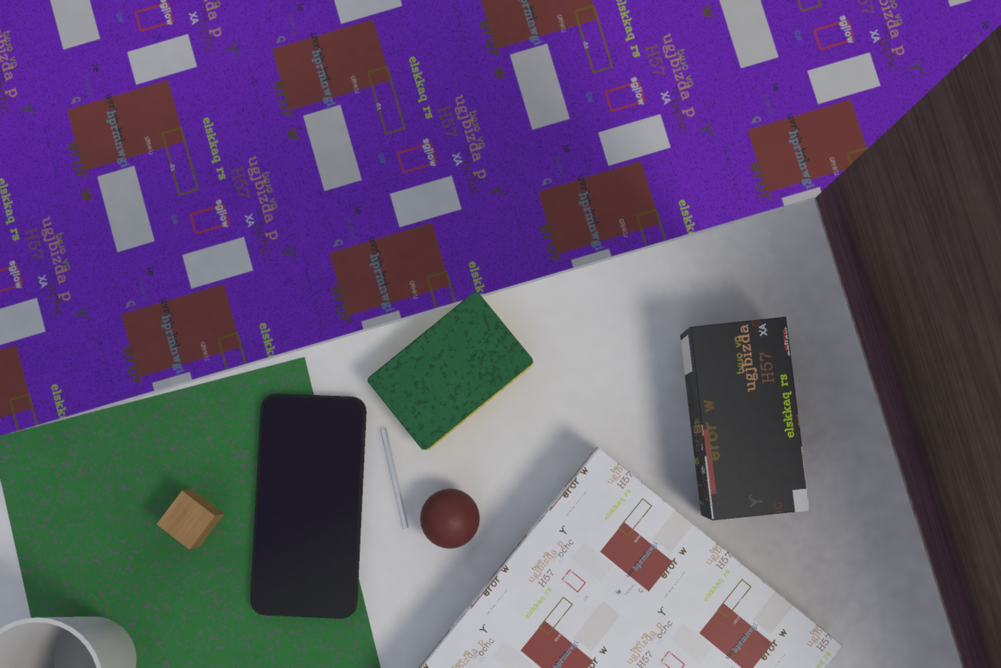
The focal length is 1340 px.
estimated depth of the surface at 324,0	176.2 cm.
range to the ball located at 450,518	94.0 cm.
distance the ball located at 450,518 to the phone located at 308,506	11.1 cm.
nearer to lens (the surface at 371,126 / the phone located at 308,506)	The phone located at 308,506.
